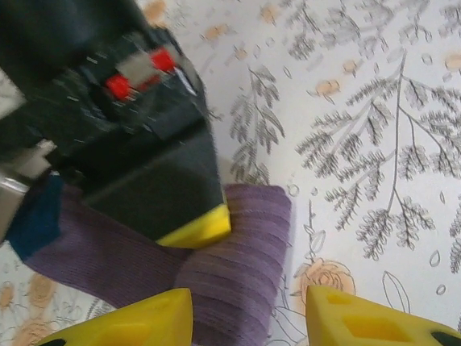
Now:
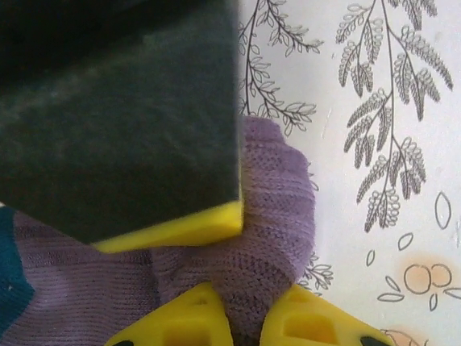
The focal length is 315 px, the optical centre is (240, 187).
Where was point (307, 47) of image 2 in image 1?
[216, 117]
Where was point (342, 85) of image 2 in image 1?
[232, 138]
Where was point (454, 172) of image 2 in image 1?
[282, 180]
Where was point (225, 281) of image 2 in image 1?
moved
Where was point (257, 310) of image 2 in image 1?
on the gripper
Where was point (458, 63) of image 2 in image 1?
[287, 123]
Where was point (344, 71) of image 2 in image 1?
[233, 130]
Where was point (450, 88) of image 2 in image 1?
[283, 136]
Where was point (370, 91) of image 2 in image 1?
[245, 140]
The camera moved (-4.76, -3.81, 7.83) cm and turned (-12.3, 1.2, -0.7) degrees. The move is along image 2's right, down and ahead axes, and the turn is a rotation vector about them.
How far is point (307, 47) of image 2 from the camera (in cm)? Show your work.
In image 1: (216, 117)
Lens distortion: small
Without the rotation = (216, 117) rotated by (12.3, -1.2, 0.7) degrees = (209, 41)
Disparity in x = 209 - 307 = -98 px
Pixels from centre = 209 - 240 = -31 px
Depth = (focal length * move right - pixels from centre * move ahead) / disparity = (315 * (-4.76) - (-31) * 7.83) / (-98) = (-1499.4 - (-242.73)) / (-98) = -1256.67 / (-98) = 12.8 cm
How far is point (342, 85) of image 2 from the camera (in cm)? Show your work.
In image 1: (232, 138)
Lens distortion: small
Without the rotation = (232, 138) rotated by (12.3, -1.2, 0.7) degrees = (226, 65)
Disparity in x = 226 - 342 = -116 px
Pixels from centre = 226 - 240 = -14 px
Depth = (focal length * move right - pixels from centre * move ahead) / disparity = (315 * (-4.76) - (-14) * 7.83) / (-116) = (-1499.4 - (-109.62)) / (-116) = -1389.78 / (-116) = 12.0 cm
